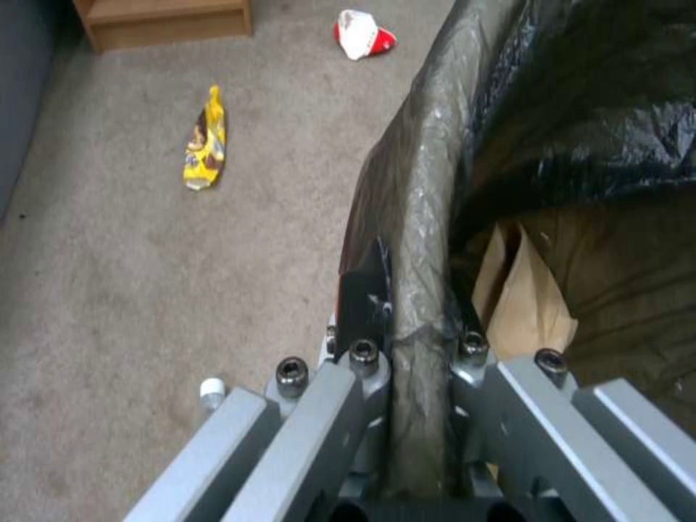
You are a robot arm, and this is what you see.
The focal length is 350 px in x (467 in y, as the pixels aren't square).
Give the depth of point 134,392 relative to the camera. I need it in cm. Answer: roughly 49.0 cm
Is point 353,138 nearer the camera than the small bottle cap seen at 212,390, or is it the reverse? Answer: the small bottle cap seen at 212,390
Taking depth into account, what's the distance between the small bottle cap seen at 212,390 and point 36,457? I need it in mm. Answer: roughly 229 mm
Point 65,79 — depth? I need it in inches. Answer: roughly 32.5 in
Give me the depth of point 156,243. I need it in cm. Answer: roughly 61.0 cm
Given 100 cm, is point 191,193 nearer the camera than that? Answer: yep
